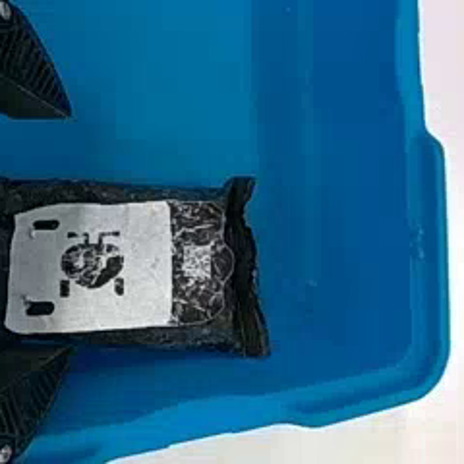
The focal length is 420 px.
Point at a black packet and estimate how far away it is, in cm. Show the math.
Location: (43, 231)
Edges: (111, 346), (112, 185)
Size in pixels = sqrt((112 - 111)**2 + (346 - 185)**2) = 161 px
Actual size ~ 7.0 cm
Depth = focal length * actual size / size in pixels = 420 * 7.0 / 161 = 18.3 cm
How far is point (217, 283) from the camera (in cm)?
19.3
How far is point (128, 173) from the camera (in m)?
0.215
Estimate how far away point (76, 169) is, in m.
0.207
